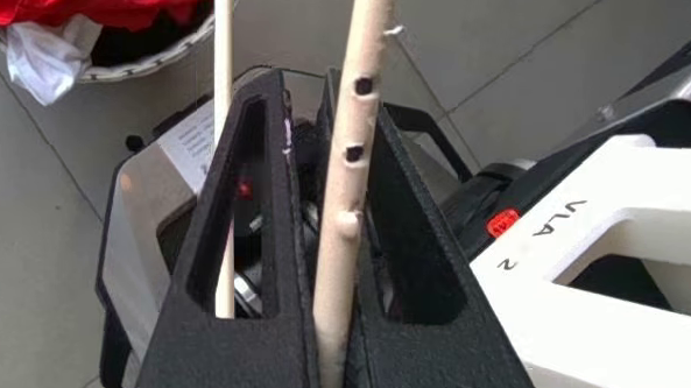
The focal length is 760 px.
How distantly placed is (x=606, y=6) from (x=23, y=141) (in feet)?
3.75

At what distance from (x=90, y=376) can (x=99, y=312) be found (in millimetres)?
105

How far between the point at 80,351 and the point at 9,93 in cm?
43.0

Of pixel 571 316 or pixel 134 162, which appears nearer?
pixel 571 316

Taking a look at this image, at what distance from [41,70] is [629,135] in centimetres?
62.3

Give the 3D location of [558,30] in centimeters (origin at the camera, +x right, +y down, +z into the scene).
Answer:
(40.6, -32.0, 152.5)

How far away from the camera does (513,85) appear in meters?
1.49

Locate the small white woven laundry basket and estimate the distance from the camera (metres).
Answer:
(125, 69), 0.882 metres

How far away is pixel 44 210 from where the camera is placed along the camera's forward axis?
45.60 inches

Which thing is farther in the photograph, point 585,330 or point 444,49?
point 444,49

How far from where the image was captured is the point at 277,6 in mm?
1296

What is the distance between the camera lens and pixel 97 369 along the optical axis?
47.82 inches

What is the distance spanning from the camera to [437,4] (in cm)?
141.6

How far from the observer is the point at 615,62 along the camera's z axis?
5.207 feet

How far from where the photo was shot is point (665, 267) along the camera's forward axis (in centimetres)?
43.5

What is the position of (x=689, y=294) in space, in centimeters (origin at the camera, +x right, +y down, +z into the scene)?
(17.5, 5.1, 42.9)

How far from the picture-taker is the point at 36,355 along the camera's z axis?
117.5 cm
